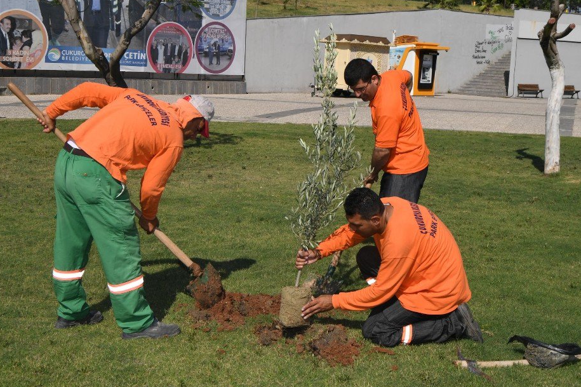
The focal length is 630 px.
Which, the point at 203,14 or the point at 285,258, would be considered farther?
the point at 203,14

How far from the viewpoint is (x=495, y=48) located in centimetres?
3826

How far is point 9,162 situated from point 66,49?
14.0 metres

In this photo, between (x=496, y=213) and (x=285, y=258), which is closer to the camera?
(x=285, y=258)

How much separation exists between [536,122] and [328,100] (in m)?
17.1

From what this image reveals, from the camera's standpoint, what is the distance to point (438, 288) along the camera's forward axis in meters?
4.82

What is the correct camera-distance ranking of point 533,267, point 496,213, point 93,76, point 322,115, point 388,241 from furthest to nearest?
1. point 93,76
2. point 496,213
3. point 533,267
4. point 322,115
5. point 388,241

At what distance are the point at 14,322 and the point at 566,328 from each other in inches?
181

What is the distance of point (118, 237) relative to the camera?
4.67 metres

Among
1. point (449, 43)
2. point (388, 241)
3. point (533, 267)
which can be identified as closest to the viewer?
point (388, 241)

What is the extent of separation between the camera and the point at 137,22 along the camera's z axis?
13.3m

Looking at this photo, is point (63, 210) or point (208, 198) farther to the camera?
point (208, 198)

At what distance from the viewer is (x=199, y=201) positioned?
992 cm

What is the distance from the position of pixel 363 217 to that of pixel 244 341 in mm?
1443

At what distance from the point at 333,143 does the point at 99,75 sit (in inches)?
898

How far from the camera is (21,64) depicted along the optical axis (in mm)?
23708

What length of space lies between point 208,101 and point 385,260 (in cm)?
188

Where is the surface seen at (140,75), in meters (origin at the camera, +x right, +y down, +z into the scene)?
(-6.61, -5.19, 27.57)

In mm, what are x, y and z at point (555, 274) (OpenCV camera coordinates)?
(2883, 876, 6859)

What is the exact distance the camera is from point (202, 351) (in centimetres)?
478

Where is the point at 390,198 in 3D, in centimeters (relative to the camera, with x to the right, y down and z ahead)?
(79, 4, 497)

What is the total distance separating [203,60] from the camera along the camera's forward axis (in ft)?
93.6

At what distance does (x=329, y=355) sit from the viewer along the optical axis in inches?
184
